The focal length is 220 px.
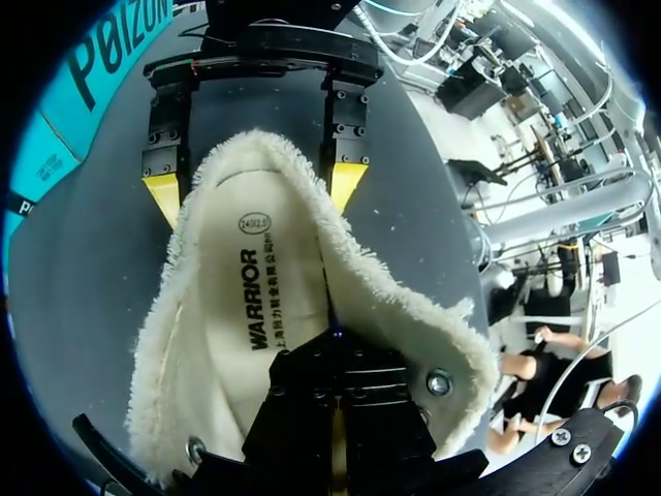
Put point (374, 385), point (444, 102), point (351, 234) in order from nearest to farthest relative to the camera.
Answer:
point (374, 385), point (351, 234), point (444, 102)

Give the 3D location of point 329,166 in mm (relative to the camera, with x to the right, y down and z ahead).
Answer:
(-3, -45, 107)

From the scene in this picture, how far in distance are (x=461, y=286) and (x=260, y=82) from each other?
27.5 centimetres

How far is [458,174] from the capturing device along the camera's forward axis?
0.806 meters

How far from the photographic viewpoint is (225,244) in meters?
0.100

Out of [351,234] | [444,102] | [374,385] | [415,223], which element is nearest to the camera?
[374,385]

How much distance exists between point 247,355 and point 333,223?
7.9cm

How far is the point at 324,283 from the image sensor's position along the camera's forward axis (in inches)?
4.42

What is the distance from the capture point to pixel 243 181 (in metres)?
0.104

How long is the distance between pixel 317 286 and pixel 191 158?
0.411 ft

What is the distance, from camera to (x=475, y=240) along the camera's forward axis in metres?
0.765

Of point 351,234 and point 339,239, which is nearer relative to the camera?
point 339,239

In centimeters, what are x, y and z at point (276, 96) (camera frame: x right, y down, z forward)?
(-5.3, -13.8, 15.0)

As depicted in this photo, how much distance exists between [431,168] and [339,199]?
14.1 centimetres

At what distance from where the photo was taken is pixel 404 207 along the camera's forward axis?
0.175 m

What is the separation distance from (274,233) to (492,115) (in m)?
3.622

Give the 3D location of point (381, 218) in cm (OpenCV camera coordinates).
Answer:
(3.4, -2.7, 16.4)

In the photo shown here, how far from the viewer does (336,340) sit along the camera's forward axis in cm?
9.4

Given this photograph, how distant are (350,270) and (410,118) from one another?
219mm

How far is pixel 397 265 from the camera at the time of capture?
0.162 m

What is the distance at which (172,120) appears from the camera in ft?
0.223

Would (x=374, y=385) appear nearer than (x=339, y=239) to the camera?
Yes

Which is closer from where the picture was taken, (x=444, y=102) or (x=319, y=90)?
(x=319, y=90)
